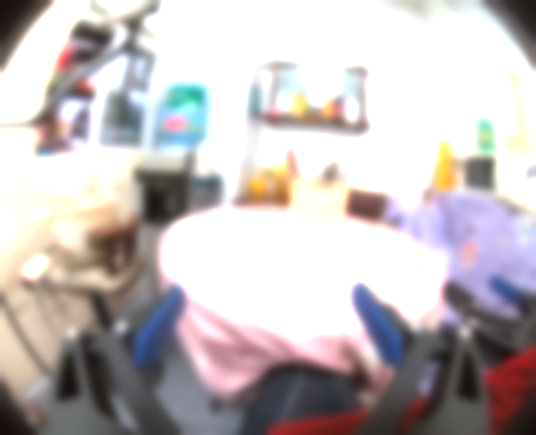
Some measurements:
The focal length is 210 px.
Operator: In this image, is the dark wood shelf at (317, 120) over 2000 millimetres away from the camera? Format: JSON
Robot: {"estimate": false}
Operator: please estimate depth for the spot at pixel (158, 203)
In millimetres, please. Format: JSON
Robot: {"estimate_mm": 1016}
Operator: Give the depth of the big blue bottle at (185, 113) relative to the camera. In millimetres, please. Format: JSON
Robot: {"estimate_mm": 884}
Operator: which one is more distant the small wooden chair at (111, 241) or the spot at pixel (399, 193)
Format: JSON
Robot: {"estimate": "spot at pixel (399, 193)"}
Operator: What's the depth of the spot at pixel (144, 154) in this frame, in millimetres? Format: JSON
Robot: {"estimate_mm": 924}
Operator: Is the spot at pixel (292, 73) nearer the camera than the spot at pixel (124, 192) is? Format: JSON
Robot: {"estimate": false}
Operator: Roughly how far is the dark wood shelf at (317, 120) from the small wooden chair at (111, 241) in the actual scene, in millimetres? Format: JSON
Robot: {"estimate_mm": 1331}
